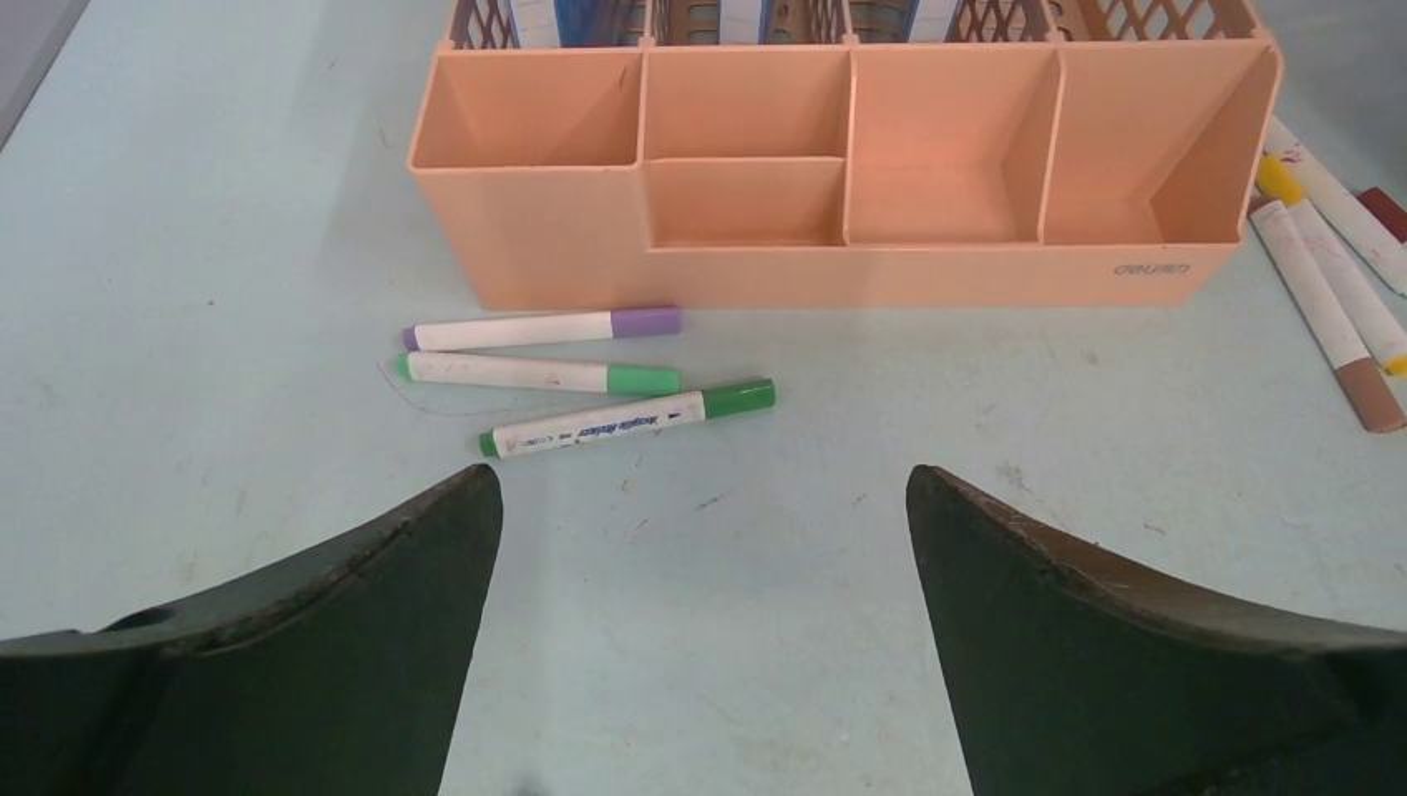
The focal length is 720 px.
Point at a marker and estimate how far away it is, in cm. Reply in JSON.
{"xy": [705, 405], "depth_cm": 29.5}
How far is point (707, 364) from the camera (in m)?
0.314
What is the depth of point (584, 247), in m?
0.287
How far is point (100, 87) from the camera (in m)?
0.404
